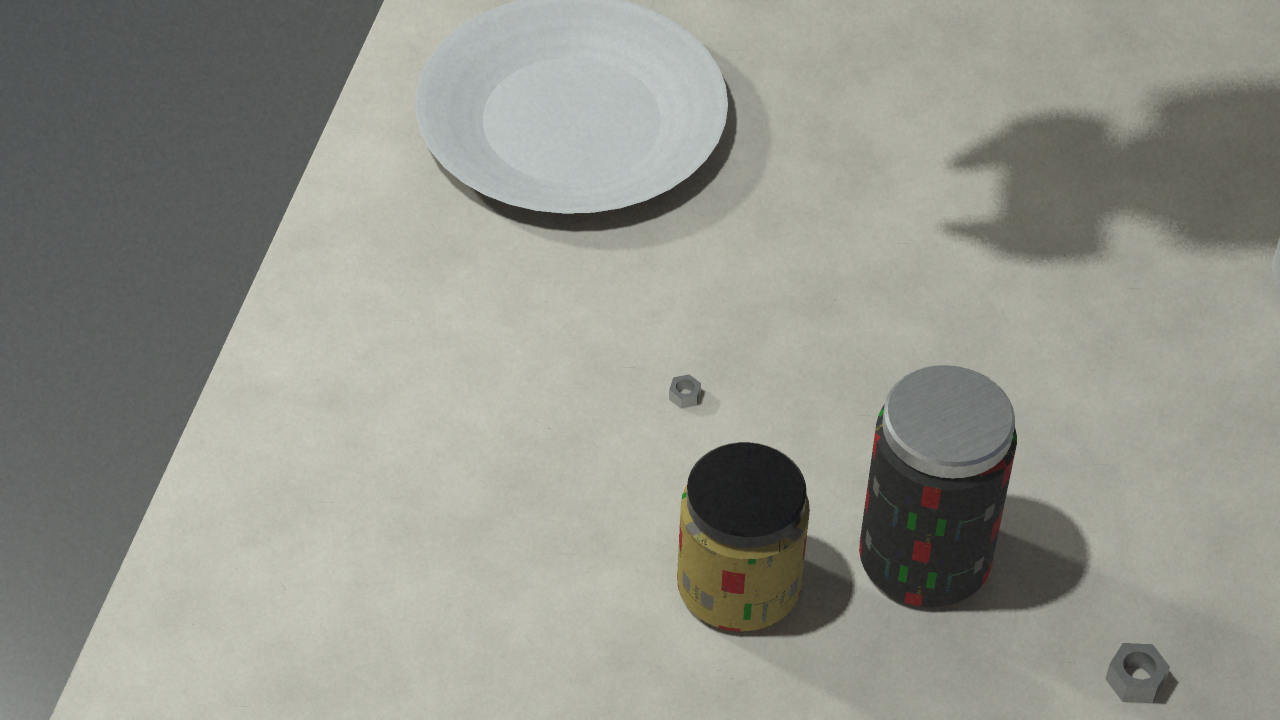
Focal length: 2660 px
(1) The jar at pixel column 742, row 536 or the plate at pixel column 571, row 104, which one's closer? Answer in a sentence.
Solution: Comparing the plate at pixel column 571, row 104 with the jar at pixel column 742, row 536, the nearer to the camera is the jar.
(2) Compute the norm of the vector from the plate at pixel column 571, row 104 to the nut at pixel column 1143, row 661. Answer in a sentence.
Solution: The straight-line distance between the plate at pixel column 571, row 104 and the nut at pixel column 1143, row 661 is 0.60 meters.
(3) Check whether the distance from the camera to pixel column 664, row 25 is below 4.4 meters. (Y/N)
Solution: Y
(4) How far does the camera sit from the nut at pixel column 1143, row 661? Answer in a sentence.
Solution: From the lens, the nut at pixel column 1143, row 661 is about 1.64 meters away.
